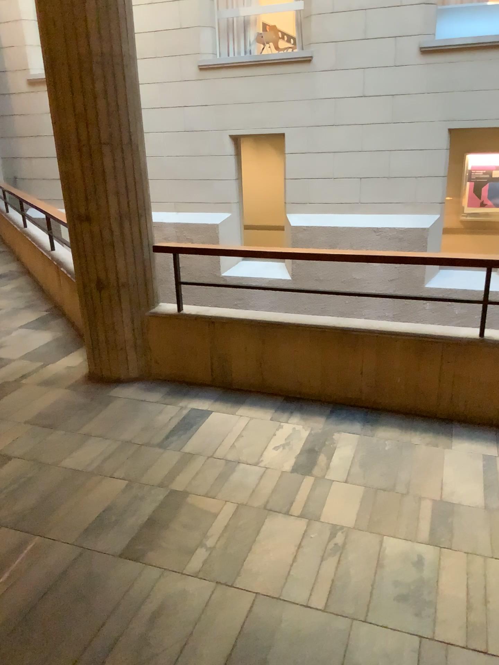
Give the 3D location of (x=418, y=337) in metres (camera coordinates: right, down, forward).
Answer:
(0.95, 0.07, 3.10)

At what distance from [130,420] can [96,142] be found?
1639 millimetres

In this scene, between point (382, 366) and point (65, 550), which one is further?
point (382, 366)

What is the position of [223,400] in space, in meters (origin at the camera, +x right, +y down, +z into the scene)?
(-0.16, 0.47, 3.47)

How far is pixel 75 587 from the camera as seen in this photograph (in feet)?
6.73

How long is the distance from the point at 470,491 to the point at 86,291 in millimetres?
2467

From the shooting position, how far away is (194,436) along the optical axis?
3.06 metres

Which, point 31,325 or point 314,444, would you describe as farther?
point 31,325

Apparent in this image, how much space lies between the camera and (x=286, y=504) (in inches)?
97.5

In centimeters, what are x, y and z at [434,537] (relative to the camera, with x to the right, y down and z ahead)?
(75, 86, 224)

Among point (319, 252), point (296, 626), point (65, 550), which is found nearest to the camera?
point (296, 626)

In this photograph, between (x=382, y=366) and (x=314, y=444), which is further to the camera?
(x=382, y=366)

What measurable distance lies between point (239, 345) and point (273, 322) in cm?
29

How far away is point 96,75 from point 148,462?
85.0 inches

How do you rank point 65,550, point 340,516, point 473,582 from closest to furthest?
point 473,582 < point 65,550 < point 340,516

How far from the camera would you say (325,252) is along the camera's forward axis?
315 centimetres

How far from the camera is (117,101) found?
128 inches

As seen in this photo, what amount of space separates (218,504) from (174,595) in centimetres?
53

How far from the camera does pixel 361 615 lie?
1.90 meters

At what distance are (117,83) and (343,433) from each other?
7.86 ft

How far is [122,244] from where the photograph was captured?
3.49 meters

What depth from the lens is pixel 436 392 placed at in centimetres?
315

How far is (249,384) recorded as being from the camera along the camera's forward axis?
3543mm
